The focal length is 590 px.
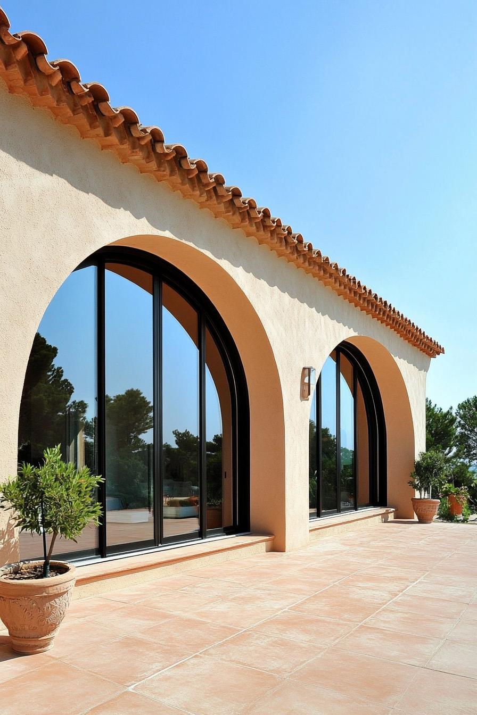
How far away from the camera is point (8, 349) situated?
14.4 ft

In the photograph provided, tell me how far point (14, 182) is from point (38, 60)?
893 mm

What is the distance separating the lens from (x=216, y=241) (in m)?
6.81

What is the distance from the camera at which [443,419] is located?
73.0ft

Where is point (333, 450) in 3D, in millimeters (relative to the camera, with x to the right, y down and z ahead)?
(1771, 1732, 11047)

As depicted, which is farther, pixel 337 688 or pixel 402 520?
pixel 402 520

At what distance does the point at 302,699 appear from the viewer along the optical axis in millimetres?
3262

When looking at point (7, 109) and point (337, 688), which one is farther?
point (7, 109)

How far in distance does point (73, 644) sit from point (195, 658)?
2.89 feet

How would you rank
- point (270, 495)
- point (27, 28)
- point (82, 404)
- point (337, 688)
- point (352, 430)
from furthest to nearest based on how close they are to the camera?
point (352, 430) → point (270, 495) → point (82, 404) → point (27, 28) → point (337, 688)

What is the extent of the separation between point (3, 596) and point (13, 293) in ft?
6.94

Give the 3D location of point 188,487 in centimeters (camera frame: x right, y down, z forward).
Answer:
(-61, 156, 715)

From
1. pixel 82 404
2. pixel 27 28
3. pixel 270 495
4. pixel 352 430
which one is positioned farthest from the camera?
pixel 352 430

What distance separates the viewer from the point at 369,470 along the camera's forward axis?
1291cm

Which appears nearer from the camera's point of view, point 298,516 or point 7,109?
point 7,109

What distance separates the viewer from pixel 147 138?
534 cm

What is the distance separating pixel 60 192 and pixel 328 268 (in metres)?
4.79

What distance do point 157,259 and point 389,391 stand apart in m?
7.70

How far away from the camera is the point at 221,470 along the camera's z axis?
7883 mm

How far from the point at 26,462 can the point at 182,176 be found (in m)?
3.12

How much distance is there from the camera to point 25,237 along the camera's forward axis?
4.55m

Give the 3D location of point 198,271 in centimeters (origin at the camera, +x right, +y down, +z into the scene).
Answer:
(-47, -102, 698)

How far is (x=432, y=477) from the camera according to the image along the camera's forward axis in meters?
12.2
